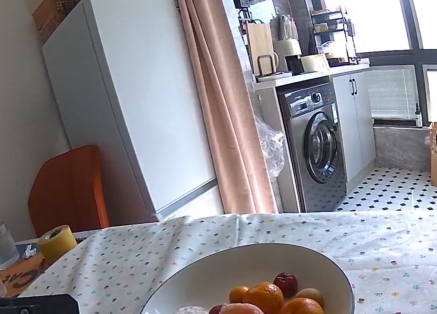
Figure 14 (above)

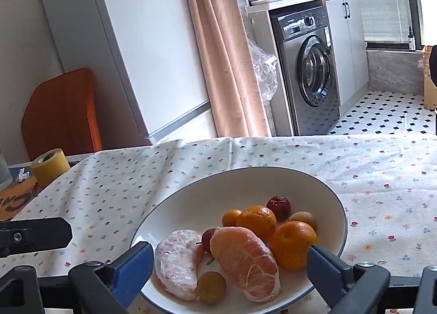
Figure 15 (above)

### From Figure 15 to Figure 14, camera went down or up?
Up.

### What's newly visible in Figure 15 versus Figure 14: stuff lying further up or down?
Down.

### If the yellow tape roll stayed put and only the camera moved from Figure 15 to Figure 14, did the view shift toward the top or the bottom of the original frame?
The top.

